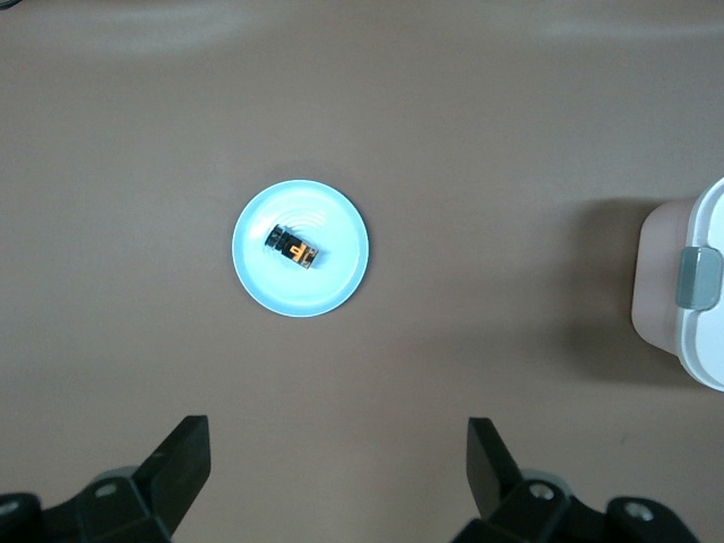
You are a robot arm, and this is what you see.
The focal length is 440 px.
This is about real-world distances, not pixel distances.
Q1. How far is point (344, 300) from point (279, 178)? Tell me briefly.
A1. From point (344, 300) to point (279, 178) it is 19.1 cm.

Q2. Is point (543, 526) at a shallower depth than point (59, 440)? (Y/N)
A2. Y

Q3. Judge whether point (460, 225) lies more than 30 cm away from the camera. (Y/N)
A3. Y

